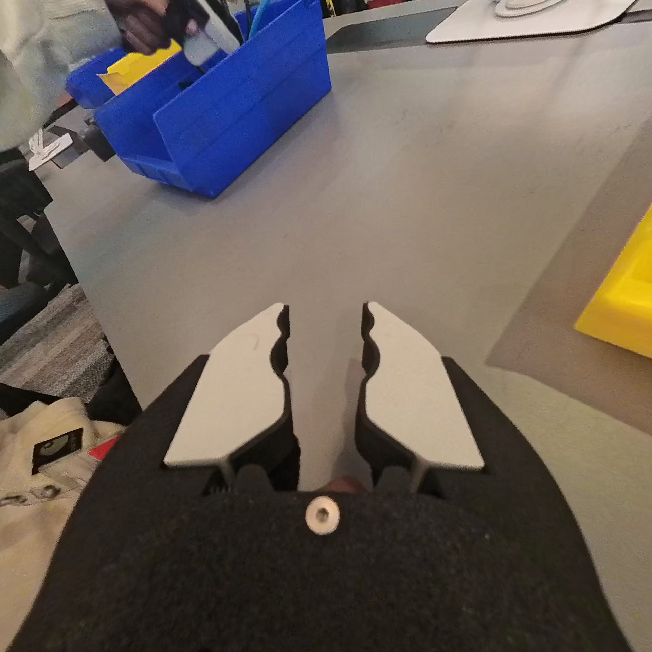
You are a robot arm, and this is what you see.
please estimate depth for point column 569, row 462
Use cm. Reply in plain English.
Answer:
I'd say 12.4 cm.
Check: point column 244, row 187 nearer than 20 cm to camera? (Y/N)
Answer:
N.
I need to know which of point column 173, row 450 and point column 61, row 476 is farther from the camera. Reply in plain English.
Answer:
Farther: point column 61, row 476
